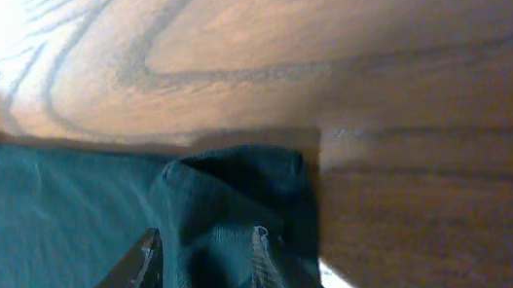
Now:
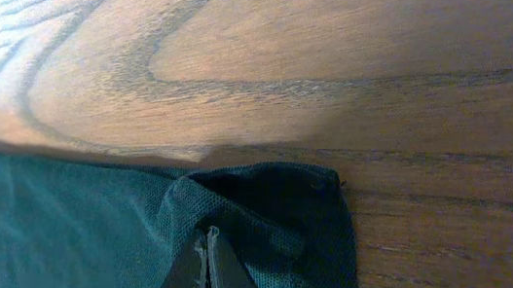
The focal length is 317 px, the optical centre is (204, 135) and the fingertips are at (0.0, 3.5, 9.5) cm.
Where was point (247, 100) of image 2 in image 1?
[225, 88]
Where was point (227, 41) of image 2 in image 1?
[207, 35]
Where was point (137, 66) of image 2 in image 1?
[136, 62]
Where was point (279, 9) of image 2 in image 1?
[248, 3]
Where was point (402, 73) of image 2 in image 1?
[350, 55]
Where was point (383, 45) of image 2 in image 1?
[334, 30]
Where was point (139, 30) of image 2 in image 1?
[136, 29]
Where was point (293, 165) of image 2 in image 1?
[264, 147]
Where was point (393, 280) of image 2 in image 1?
[348, 246]
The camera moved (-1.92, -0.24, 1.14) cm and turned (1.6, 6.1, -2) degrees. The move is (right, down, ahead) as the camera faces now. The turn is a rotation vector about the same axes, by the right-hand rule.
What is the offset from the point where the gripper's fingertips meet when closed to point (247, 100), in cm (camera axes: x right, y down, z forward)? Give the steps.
Match in image 1: (225, 88)
Lens distortion: small
Without the rotation = (225, 88) rotated by (-1.6, -6.1, 2) degrees = (193, 97)
Parallax in x = 193 - 247 = -54 px
Pixels from centre = 193 - 204 = -11 px
Depth = (focal length * move right - pixels from centre * move ahead) / parallax = (317 * (-1.92) - (-11) * 1.14) / (-54) = (-608.64 - (-12.54)) / (-54) = -596.1 / (-54) = 11.0 cm
Right of the camera = (x - centre x) * depth / focal length = (247 - 204) * 11.0 / 317 = 1.5 cm
Down from the camera = (y - centre y) * depth / focal length = (100 - 135) * 11.0 / 317 = -1.2 cm
From the fingertips = (right, down, depth) - fingertips = (1.5, -1.2, 11.0) - (0.0, 3.5, 9.5) = (1.5, -4.7, 1.5) cm
Between the fingers? no
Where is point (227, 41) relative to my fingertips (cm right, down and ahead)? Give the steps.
Match in image 1: (207, 35)
Lens distortion: small
Without the rotation = (207, 35) rotated by (-1.6, -6.1, 2) degrees = (177, 44)
Parallax in x = 177 - 227 = -50 px
Pixels from centre = 177 - 204 = -27 px
Depth = (focal length * move right - pixels from centre * move ahead) / parallax = (317 * (-1.92) - (-27) * 1.14) / (-50) = (-608.64 - (-30.78)) / (-50) = -577.86 / (-50) = 11.6 cm
Right of the camera = (x - centre x) * depth / focal length = (227 - 204) * 11.6 / 317 = 0.8 cm
Down from the camera = (y - centre y) * depth / focal length = (41 - 135) * 11.6 / 317 = -3.4 cm
From the fingertips = (right, down, depth) - fingertips = (0.8, -3.4, 11.6) - (0.0, 3.5, 9.5) = (0.8, -6.9, 2.1) cm
Between the fingers? no
